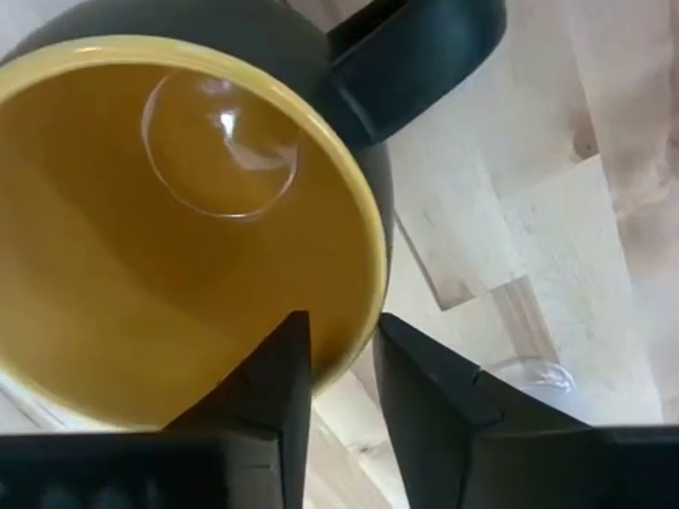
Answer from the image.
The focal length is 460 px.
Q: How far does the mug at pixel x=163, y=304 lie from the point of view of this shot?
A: 5.7 inches
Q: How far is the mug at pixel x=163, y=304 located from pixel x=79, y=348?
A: 1.2 inches
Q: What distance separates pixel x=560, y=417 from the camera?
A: 2.5 inches
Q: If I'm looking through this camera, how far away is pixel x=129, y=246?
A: 5.7 inches
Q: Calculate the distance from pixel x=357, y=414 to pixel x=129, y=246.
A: 6.7 inches
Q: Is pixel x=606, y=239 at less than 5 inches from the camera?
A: No
